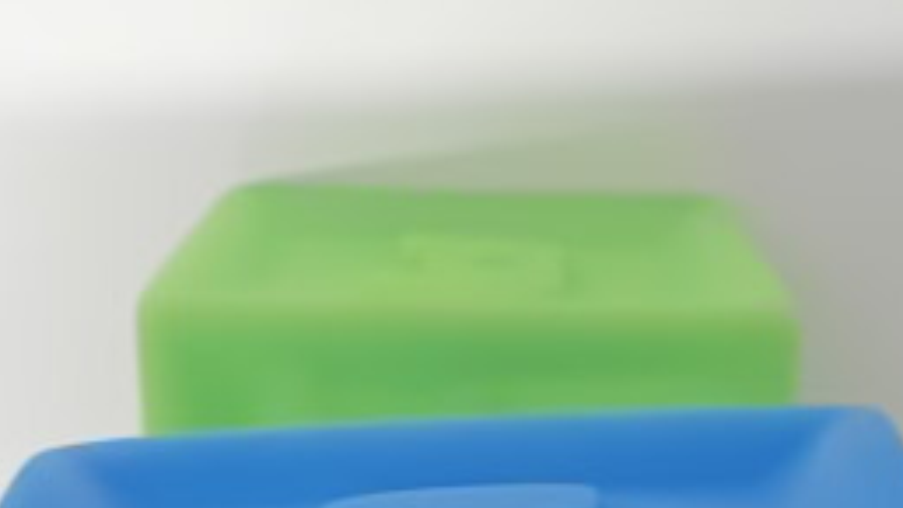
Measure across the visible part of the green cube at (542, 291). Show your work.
Physical span ≈ 5.7 cm
Edge pixels: (140, 310), (779, 280)
Apparent span = √((779 - 140)² + (310 - 280)²) = 640 px
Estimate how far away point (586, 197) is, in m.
0.19
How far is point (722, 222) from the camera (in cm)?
18.3
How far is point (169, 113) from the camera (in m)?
0.19
